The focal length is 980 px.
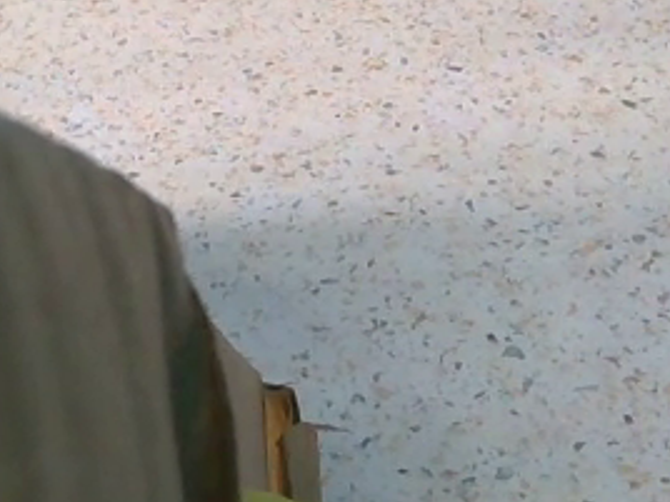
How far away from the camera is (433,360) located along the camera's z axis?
26.8 centimetres

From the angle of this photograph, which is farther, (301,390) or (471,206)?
(471,206)

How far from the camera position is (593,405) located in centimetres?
25.9

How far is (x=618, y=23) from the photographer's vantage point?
357mm

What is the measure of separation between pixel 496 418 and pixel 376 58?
14.7 cm

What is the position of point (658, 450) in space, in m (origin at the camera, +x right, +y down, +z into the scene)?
(0.077, 0.048, 0.250)

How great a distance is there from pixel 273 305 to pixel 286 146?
0.215 feet

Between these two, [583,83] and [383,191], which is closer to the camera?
[383,191]

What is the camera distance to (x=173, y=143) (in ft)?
1.072

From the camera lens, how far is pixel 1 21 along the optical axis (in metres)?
0.377

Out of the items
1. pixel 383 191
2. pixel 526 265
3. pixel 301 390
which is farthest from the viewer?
pixel 383 191

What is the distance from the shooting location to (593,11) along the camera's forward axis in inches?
14.26

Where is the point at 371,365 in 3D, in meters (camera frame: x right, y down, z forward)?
(0.009, 0.030, 0.268)

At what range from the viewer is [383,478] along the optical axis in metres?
0.247

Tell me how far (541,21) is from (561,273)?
11.6 centimetres

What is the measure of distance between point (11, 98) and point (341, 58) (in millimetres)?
121

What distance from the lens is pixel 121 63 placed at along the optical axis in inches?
14.00

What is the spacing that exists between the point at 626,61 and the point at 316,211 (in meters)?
0.123

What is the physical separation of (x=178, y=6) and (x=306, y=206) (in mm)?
121

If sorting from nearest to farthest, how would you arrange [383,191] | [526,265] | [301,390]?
1. [301,390]
2. [526,265]
3. [383,191]

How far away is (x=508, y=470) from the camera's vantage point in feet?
0.813

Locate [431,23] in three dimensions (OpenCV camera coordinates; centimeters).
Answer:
(3.5, -8.4, 36.2)

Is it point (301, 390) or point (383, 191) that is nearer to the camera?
point (301, 390)
